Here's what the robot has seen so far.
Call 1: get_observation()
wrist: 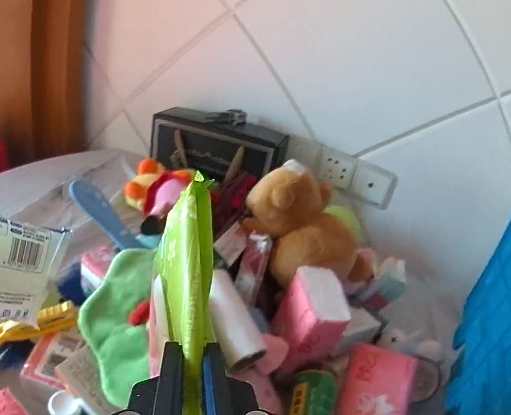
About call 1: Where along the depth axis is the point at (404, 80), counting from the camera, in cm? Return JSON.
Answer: {"value_cm": 60.3}
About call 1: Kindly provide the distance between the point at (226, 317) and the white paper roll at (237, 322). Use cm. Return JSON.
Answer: {"value_cm": 1.1}
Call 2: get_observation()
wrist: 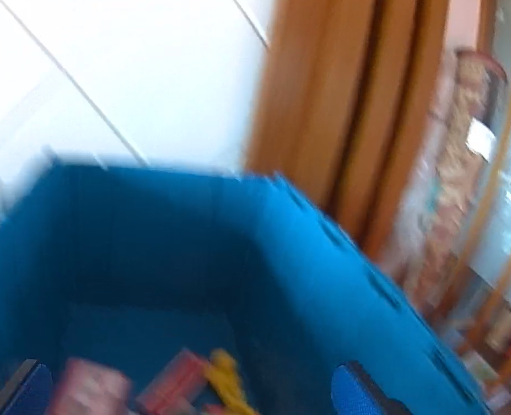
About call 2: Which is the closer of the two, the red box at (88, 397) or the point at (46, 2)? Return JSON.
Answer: {"value": "red box at (88, 397)"}
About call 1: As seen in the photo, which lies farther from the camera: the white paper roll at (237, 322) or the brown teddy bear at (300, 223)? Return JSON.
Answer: {"value": "brown teddy bear"}
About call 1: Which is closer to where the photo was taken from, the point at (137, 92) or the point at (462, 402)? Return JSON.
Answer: {"value": "point at (462, 402)"}
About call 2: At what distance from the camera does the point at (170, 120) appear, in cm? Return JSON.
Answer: {"value_cm": 76.0}
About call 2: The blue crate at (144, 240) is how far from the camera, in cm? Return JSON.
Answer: {"value_cm": 55.6}
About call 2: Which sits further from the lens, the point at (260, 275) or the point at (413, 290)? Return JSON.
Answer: {"value": "point at (413, 290)"}
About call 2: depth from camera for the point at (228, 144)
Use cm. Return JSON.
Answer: {"value_cm": 83.8}
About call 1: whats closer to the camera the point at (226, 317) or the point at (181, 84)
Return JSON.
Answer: {"value": "point at (226, 317)"}
